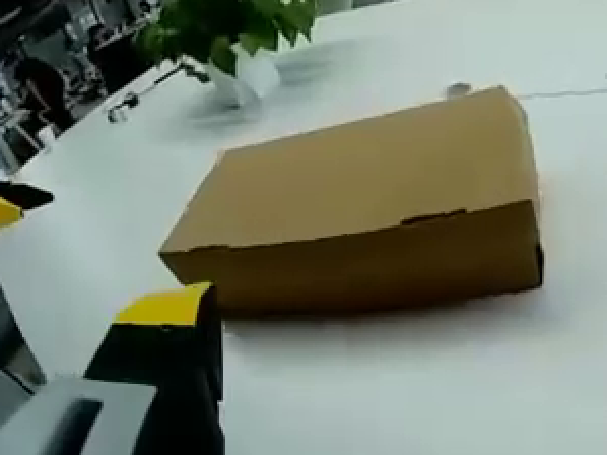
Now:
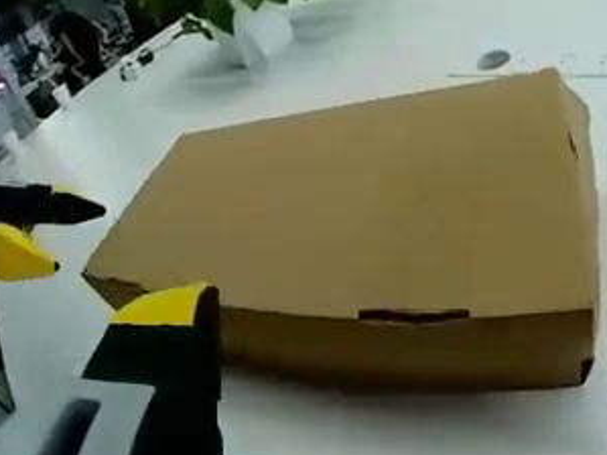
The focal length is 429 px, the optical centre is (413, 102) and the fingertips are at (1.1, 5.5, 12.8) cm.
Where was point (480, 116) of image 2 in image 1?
[445, 123]
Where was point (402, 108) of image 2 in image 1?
[384, 123]
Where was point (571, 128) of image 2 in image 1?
[520, 121]
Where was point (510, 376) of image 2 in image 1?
[483, 285]
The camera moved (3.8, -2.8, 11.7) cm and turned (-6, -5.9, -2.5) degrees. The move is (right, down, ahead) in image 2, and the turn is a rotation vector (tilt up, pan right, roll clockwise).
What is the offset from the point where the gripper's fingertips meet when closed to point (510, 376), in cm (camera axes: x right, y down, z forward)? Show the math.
In image 1: (483, 285)
Lens distortion: too large to triangulate
Depth ≈ 15.7 cm
Right of the camera ≈ 4.3 cm
Down from the camera ≈ 12.0 cm
From the fingertips = (right, down, depth) - fingertips = (4.3, 12.0, 15.7) - (1.1, 5.5, 12.8) = (3.2, 6.5, 2.9) cm
Between the fingers? no
